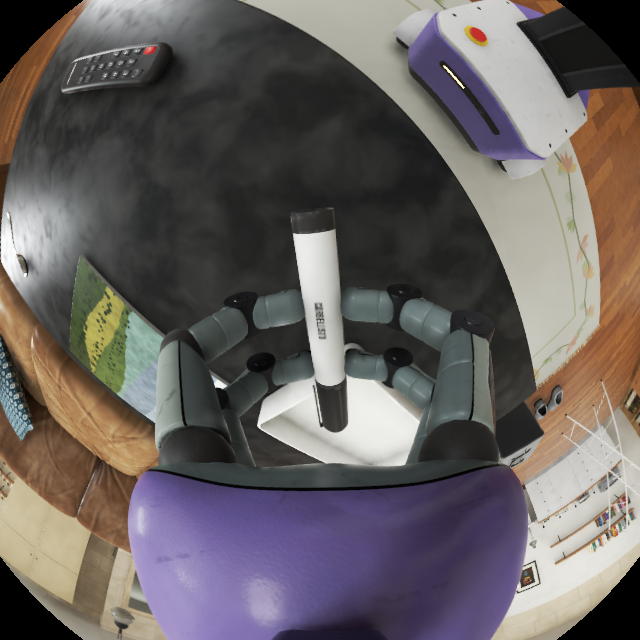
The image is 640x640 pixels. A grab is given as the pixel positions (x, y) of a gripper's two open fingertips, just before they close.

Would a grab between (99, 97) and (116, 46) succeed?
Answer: Yes

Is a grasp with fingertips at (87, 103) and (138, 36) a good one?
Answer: Yes

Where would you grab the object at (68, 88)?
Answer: [[97, 99], [123, 43]]

